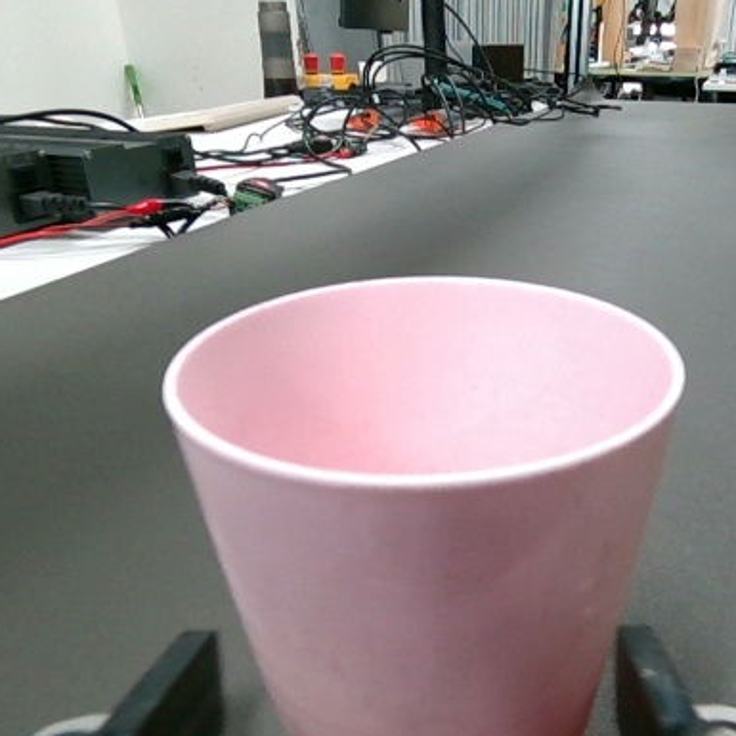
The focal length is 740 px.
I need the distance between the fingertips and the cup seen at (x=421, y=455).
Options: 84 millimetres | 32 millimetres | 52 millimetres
52 millimetres
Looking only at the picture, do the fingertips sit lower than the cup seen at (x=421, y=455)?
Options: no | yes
yes
